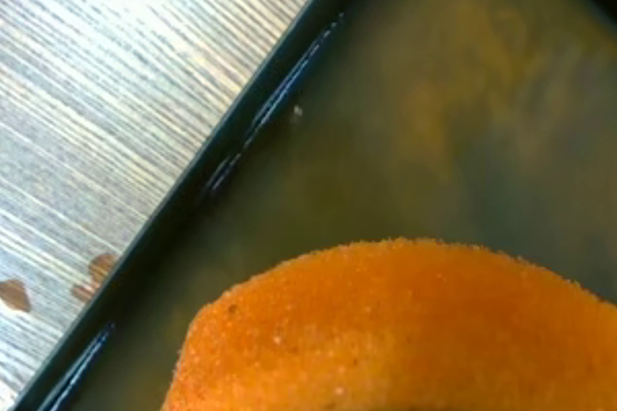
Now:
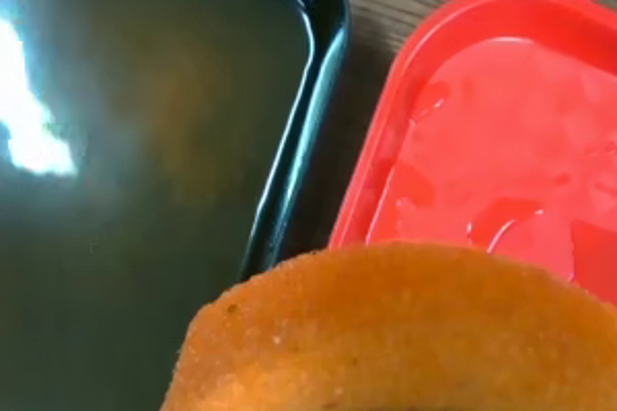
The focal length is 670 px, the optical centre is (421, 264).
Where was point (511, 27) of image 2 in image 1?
out of view
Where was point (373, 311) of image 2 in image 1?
moved
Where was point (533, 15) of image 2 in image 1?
out of view
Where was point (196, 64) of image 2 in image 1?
out of view
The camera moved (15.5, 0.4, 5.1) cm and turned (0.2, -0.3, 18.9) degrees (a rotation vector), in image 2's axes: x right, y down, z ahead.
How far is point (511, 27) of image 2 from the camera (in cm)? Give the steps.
Same point in image 1: out of view, so can't triangulate
Depth ≈ 22.3 cm
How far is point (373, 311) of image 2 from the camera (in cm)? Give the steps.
Same point in image 1: it moved, so can't triangulate
Depth ≈ 7.5 cm
